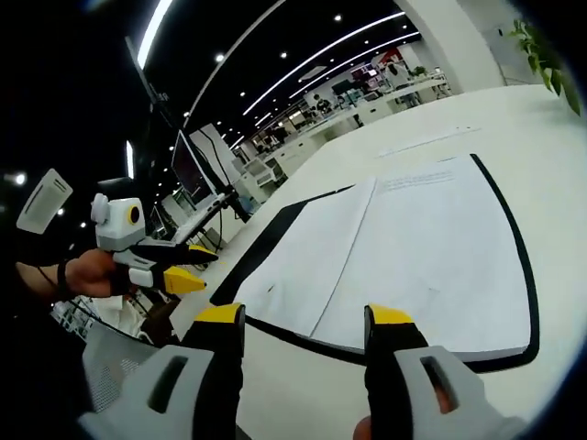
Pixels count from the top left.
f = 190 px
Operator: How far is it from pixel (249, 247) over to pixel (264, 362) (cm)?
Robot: 31 centimeters
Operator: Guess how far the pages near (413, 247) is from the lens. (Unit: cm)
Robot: 17 centimeters
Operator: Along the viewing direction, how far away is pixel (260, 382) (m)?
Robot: 0.15 meters
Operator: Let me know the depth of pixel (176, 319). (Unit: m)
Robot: 0.38 meters
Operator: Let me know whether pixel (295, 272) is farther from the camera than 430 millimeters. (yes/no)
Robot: No
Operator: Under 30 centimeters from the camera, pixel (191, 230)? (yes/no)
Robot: No
